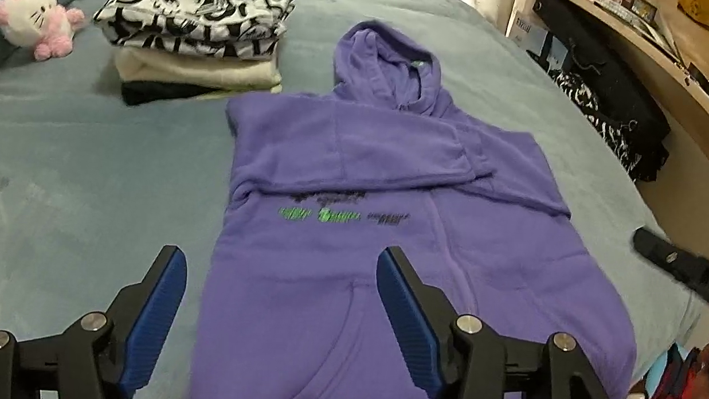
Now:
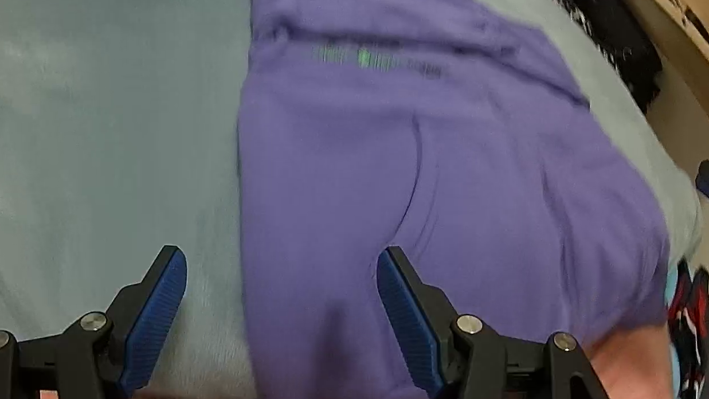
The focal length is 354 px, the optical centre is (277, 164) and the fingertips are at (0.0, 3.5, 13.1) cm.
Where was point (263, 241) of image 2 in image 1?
[206, 388]
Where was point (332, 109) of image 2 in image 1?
[282, 276]
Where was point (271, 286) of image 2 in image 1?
out of view
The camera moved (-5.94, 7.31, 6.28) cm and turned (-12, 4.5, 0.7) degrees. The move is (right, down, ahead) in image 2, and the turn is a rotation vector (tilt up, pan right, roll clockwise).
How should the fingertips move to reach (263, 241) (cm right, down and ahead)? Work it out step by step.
In image 1: (206, 388)
Lens distortion: too large to triangulate
Depth by eye ≈ 17.6 cm
Right of the camera = (x - centre x) * depth / focal length = (263 - 277) * 17.6 / 354 = -0.7 cm
Down from the camera = (y - centre y) * depth / focal length = (241 - 164) * 17.6 / 354 = 3.8 cm
Offset = (right, down, depth) - fingertips = (-0.7, 3.8, 17.6) - (0.0, 3.5, 13.1) = (-0.7, 0.3, 4.5) cm
If I closed now, would that point be between the fingertips? no
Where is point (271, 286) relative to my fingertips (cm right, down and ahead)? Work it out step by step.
In image 1: out of view, so can't triangulate
Depth by eye ≈ 16.3 cm
Right of the camera ≈ -0.3 cm
Down from the camera ≈ 5.8 cm
Offset = (right, down, depth) - fingertips = (-0.3, 5.8, 16.3) - (0.0, 3.5, 13.1) = (-0.3, 2.3, 3.2) cm
If I closed now, would that point be between the fingertips? no
